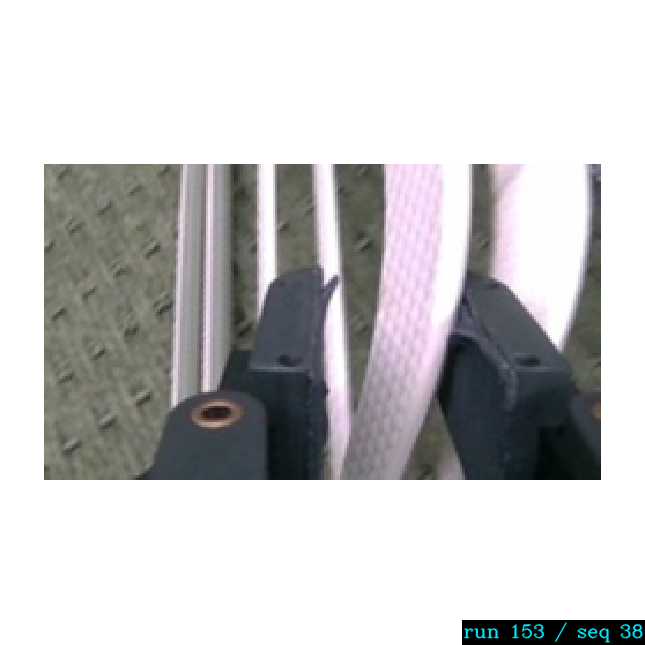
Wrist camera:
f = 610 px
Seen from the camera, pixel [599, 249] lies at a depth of 20 cm.
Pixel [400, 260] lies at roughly 9 cm from the camera.
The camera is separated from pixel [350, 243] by 21 cm.
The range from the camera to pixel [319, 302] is 9 cm.
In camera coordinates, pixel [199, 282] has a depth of 21 cm.
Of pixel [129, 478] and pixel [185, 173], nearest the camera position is pixel [129, 478].
